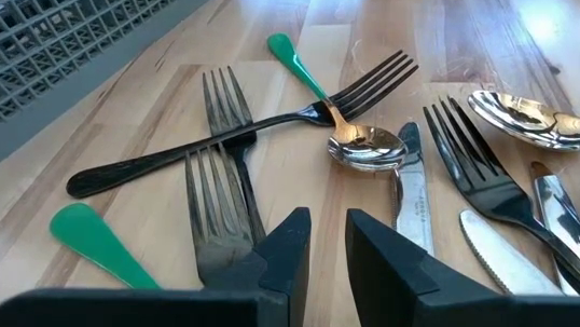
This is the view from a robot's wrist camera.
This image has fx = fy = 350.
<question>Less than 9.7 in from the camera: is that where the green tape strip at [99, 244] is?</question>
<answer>Yes.</answer>
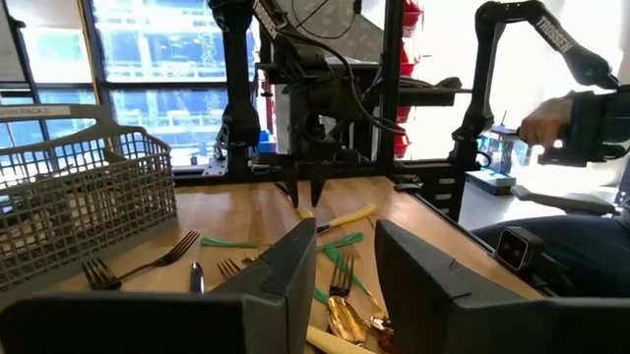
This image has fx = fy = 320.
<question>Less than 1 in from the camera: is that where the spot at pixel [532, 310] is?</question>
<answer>No.</answer>
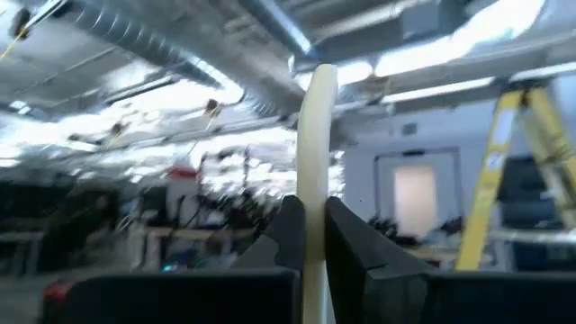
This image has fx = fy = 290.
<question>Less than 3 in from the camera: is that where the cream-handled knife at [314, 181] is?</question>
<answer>No.</answer>
